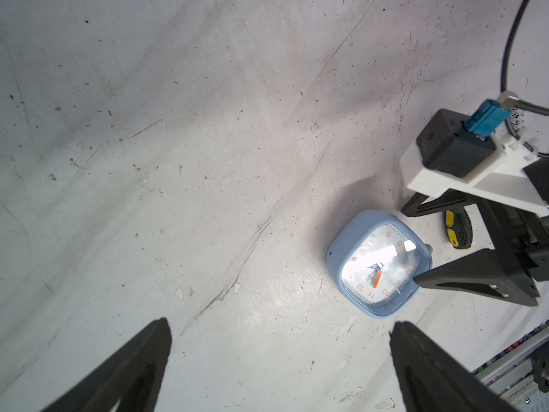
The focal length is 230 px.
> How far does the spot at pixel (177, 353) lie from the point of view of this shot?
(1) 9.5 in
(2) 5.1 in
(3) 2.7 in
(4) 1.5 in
(1) 9.5 in
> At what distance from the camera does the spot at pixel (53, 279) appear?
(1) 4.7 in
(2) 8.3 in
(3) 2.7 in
(2) 8.3 in
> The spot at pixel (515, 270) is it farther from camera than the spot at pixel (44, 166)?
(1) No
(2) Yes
(1) No
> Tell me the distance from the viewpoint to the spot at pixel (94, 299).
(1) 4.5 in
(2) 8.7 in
(2) 8.7 in
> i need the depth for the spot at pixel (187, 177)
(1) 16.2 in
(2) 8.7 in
(2) 8.7 in
